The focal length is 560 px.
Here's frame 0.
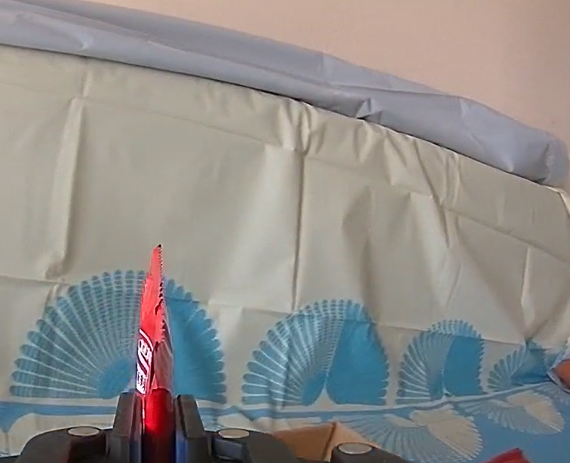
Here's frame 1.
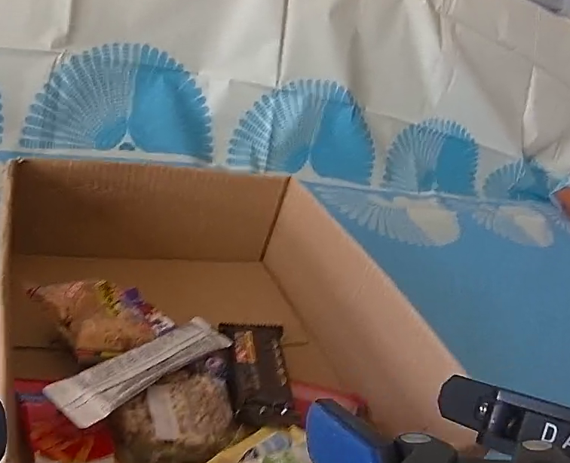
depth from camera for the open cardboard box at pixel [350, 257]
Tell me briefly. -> 18.8 inches from the camera.
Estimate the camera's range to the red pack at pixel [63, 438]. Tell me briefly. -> Maybe 12.2 inches.
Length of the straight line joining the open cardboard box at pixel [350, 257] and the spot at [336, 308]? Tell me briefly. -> Straight line: 1.9 inches.
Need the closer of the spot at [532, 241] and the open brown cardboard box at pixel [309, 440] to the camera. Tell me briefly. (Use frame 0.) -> The open brown cardboard box at pixel [309, 440] is nearer the lens.
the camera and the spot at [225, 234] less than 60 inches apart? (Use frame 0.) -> Yes.
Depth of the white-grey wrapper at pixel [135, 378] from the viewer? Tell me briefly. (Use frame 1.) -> The camera is 13.8 inches from the white-grey wrapper at pixel [135, 378].
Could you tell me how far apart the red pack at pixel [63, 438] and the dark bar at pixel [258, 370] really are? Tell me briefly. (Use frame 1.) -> Estimated: 6.3 inches.
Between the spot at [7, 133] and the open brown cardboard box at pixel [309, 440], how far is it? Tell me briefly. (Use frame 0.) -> Approximately 17.5 inches.
